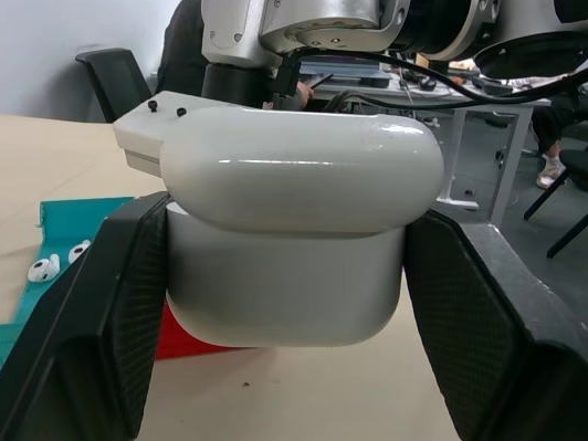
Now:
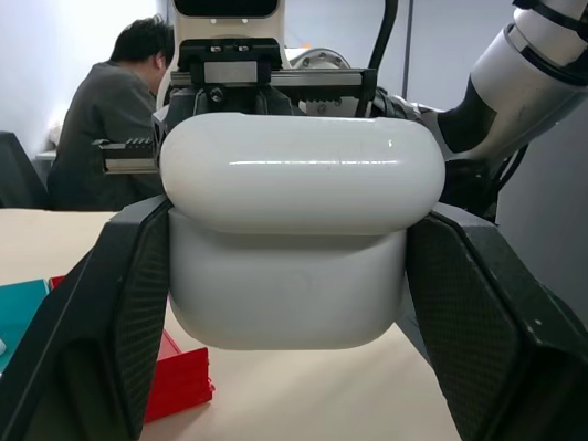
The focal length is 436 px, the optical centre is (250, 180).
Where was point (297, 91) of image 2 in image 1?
moved
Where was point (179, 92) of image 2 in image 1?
moved
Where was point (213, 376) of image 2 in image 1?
hidden
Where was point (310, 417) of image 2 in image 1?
[376, 375]
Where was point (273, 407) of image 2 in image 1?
[339, 357]
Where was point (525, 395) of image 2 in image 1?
on the gripper
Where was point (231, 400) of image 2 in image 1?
hidden
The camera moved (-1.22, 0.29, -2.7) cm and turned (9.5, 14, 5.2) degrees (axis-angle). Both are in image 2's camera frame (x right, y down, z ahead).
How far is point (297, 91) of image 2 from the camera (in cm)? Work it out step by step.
In image 1: it moved, so can't triangulate
Depth: about 17.2 cm
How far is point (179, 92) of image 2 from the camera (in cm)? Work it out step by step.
In image 1: it moved, so can't triangulate
Depth: about 16.7 cm
